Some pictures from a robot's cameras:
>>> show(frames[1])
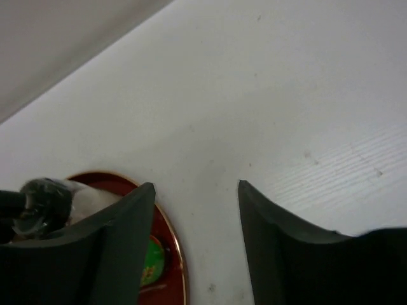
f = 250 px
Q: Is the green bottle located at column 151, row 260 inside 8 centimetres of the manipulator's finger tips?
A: No
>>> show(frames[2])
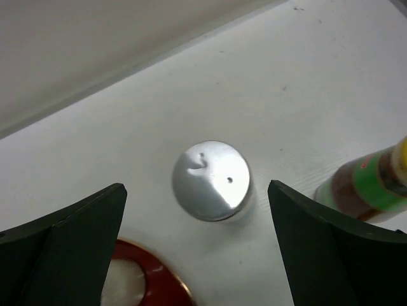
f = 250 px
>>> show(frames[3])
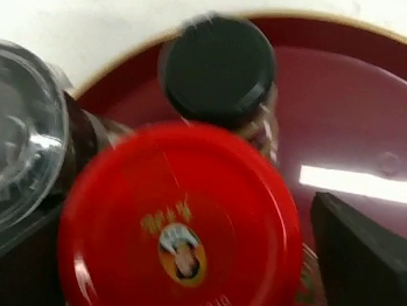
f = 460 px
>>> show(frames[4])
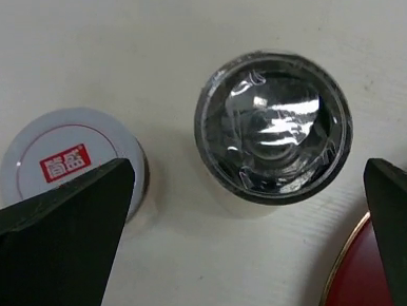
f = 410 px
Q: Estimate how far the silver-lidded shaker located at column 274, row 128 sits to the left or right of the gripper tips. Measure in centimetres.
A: 1.0 centimetres right, approximately.
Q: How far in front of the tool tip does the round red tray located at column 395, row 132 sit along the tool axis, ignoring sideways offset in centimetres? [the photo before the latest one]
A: The round red tray located at column 395, row 132: 8.4 centimetres.
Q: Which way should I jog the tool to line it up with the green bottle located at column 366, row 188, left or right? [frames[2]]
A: I'm going with right.
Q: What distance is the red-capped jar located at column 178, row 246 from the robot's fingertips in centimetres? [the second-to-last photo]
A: Estimated at 3.3 centimetres.
